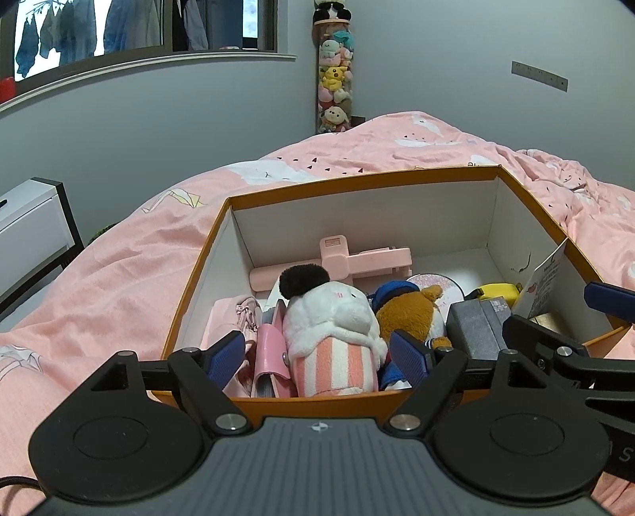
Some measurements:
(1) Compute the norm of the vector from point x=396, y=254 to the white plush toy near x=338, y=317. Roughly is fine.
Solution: 13 centimeters
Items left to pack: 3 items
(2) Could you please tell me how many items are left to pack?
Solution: There are 3 items left to pack.
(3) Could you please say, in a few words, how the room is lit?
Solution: Soft, fairly even indoor light
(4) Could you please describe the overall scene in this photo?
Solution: An open box with a white interior and orange-brown edges sits on a pink patterned bedspread, holding soft toys and several pink items. Black gripper parts with blue pads reach in from the bottom and right of the view. Behind the bed are plain pale walls, a window with clothes hanging beyond it, and a tall clear column filled with plush toys.
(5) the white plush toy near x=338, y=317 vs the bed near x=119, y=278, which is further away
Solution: the bed
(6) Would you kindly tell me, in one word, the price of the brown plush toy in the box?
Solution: Unknown
